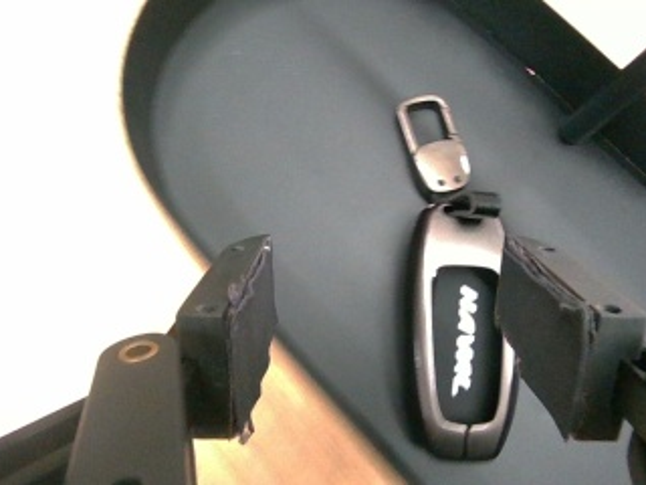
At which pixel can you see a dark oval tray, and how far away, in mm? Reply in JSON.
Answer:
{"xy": [255, 152], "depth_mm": 173}

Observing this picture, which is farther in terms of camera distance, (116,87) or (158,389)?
(116,87)

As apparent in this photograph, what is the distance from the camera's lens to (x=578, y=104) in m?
0.170

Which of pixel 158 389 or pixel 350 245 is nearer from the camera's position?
pixel 158 389

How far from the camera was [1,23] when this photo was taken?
187 mm

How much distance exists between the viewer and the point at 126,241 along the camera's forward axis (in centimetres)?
16.8

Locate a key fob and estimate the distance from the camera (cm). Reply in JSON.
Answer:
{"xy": [463, 338], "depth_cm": 14.2}

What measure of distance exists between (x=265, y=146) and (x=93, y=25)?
0.295ft

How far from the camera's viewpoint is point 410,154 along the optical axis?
0.172m

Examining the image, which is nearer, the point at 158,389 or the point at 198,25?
the point at 158,389

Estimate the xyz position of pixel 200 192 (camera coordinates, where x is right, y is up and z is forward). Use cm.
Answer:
(-4.6, 1.9, 17.1)

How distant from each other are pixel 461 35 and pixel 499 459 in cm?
16.7

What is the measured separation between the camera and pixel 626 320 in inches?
2.46

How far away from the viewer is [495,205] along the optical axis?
15.5 cm

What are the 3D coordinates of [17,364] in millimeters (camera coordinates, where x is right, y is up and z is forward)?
(-107, -43, 160)

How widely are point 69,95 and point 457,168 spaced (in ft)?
0.513

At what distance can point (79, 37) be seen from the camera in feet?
0.607

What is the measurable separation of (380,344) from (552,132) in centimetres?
11.0

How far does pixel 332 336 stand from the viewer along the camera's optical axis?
0.159 metres
